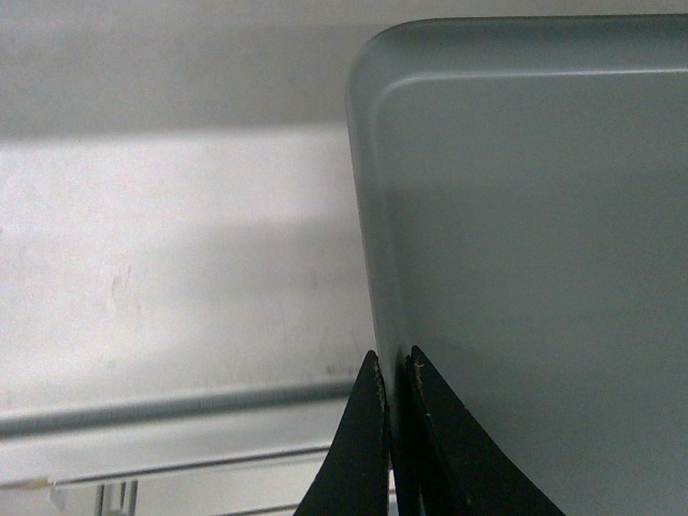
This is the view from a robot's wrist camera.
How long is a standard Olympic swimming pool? A standard Olympic swimming pool is 50 metres long.
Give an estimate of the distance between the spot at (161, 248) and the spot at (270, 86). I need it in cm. 11.4 centimetres.
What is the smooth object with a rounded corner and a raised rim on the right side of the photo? It looks like a grey tray.
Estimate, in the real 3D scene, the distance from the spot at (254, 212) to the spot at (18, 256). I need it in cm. 10.3 centimetres.
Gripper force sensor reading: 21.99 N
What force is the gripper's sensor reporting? The gripper's force sensor reports 21.99 N.
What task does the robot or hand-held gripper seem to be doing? Possibly handling a grey tray
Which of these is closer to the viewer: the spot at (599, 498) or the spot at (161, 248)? The spot at (599, 498).
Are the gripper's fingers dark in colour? Yes, they are black.
